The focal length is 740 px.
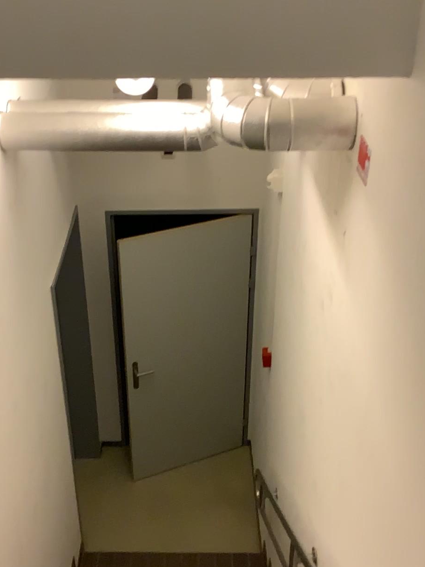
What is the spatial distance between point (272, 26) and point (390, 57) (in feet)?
0.83

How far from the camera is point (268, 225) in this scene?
464 centimetres

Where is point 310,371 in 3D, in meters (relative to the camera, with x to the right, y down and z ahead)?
(0.38, 0.35, 2.91)

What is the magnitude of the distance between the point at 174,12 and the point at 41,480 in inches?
101

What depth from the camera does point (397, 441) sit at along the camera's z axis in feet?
5.50

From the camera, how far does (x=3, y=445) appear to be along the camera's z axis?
111 inches

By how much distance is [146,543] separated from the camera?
475 centimetres

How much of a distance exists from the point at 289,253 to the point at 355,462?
1.47 m

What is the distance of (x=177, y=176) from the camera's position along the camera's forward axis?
472cm

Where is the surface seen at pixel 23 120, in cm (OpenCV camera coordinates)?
(-73, -63, 286)

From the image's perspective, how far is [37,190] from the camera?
140 inches

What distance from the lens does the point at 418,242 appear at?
5.02 feet

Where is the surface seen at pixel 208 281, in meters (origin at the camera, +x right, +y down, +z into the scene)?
(-0.02, -0.01, 4.96)

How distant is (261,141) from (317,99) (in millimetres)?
215

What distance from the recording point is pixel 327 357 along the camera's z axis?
2551mm

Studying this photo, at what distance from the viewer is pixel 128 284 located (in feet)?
15.3

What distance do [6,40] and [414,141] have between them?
861mm
